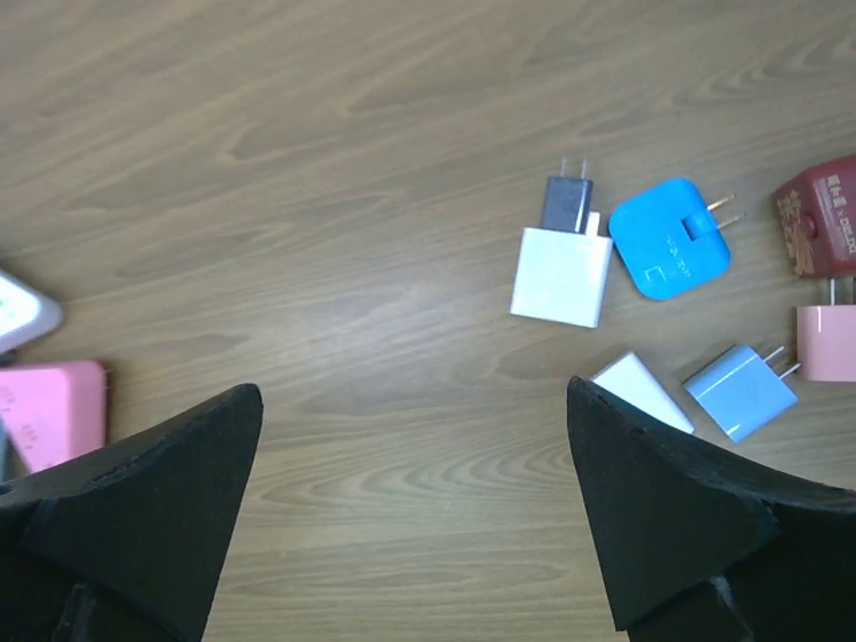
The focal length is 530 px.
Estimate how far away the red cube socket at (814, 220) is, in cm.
28.2
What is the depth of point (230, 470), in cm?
12.8
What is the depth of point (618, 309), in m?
0.342
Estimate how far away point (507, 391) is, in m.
0.364
